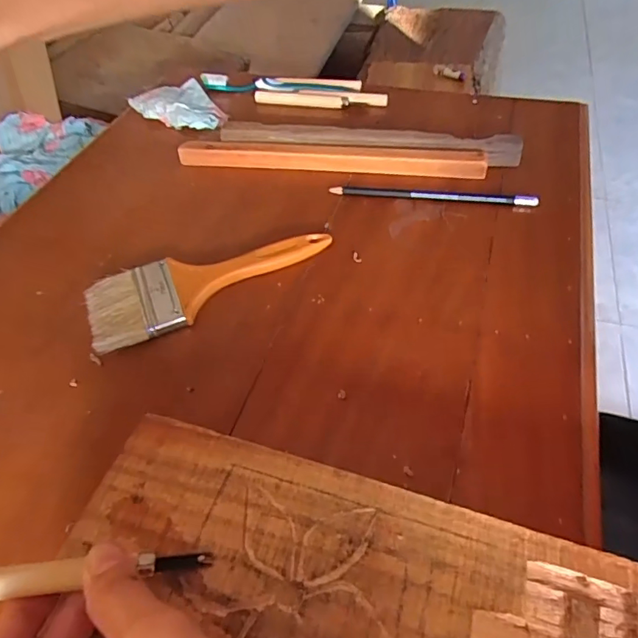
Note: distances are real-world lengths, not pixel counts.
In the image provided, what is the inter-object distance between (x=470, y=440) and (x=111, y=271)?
30.5 cm

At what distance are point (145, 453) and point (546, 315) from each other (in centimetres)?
27.3

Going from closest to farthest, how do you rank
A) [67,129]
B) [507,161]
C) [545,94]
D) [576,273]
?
[576,273] < [507,161] < [67,129] < [545,94]

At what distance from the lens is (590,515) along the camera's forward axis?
0.250m

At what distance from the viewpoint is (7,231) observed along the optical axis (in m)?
0.432

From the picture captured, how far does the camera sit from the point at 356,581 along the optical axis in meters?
0.200

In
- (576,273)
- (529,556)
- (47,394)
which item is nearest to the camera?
(529,556)

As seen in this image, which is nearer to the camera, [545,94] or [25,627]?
[25,627]

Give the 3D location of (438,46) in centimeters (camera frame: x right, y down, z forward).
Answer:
(30.9, -70.7, 122.2)

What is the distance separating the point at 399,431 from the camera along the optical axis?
0.283m

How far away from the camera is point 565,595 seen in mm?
193

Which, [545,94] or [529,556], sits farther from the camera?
[545,94]

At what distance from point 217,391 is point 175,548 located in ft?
0.367

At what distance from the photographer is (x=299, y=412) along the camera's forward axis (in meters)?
0.298

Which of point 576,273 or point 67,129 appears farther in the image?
point 67,129

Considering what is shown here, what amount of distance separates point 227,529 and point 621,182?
1.693 meters

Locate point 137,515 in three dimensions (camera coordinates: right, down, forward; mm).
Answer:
(-86, 93, 223)

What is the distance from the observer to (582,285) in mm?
343

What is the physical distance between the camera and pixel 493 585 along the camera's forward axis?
19.5cm

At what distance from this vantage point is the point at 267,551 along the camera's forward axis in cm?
20.9

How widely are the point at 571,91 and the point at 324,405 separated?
237.3 centimetres

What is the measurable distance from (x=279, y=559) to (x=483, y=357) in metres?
0.182

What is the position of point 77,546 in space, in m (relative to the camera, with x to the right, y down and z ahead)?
(-0.111, 0.104, 0.216)
